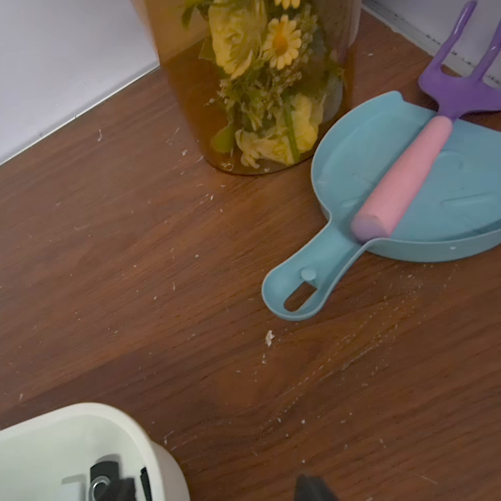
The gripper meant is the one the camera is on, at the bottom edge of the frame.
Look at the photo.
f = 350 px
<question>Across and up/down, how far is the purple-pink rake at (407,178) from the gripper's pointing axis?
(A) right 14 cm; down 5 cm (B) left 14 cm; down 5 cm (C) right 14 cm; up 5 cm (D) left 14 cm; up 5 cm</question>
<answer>C</answer>
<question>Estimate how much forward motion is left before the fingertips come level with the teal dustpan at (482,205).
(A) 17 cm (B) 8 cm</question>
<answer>A</answer>
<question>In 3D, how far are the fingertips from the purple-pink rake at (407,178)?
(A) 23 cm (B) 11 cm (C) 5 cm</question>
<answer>A</answer>
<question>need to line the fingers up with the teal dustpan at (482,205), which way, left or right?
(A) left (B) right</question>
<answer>B</answer>
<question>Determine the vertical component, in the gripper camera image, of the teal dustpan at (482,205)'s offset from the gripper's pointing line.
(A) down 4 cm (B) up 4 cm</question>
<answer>B</answer>
